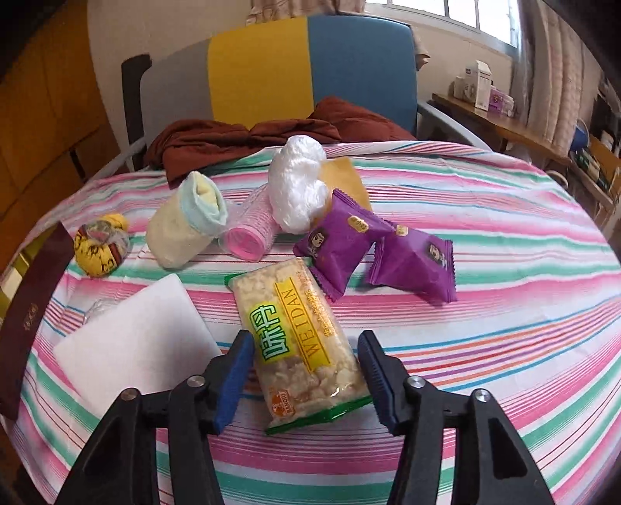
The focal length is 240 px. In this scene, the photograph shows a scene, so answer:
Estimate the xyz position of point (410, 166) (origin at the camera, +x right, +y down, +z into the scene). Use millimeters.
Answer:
(139, -138, 268)

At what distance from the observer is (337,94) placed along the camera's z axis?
0.643m

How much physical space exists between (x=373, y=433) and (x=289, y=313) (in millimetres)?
79

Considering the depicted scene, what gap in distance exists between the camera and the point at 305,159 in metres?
0.161

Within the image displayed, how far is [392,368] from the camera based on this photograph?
0.085 metres

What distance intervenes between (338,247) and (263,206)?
0.067 meters

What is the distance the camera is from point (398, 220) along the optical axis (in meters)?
0.202

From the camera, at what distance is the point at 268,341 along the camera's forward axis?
11.8cm

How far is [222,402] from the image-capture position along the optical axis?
2.73 inches

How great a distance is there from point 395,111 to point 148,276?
0.871 m

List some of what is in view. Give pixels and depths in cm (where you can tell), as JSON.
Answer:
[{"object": "rice-cracker packet", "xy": [300, 342], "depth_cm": 11.4}, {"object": "striped tablecloth", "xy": [484, 349], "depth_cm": 11.5}, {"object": "white sponge block", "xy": [136, 342]}]

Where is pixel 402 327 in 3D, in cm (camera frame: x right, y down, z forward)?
(6.1, 3.5, 13.6)

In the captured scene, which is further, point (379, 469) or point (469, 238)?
point (469, 238)

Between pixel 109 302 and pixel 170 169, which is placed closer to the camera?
pixel 109 302

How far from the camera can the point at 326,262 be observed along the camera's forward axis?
150 mm

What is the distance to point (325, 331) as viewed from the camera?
0.116m

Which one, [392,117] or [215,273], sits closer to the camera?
[215,273]

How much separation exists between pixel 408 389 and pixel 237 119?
36.78 inches
